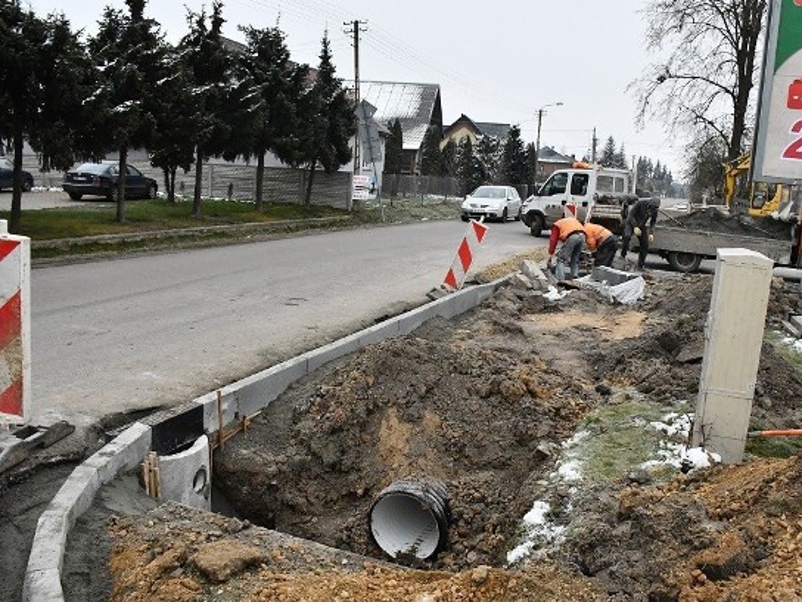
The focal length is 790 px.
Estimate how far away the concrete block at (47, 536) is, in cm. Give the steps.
Opposite edges: (59, 509), (42, 570)
True span ≈ 29.9 cm
Apparent span = √((59 - 42)² + (570 - 509)²) = 63 px
Depth = focal length × true span / apparent span = 790 × 29.9 / 63 = 374.9 cm
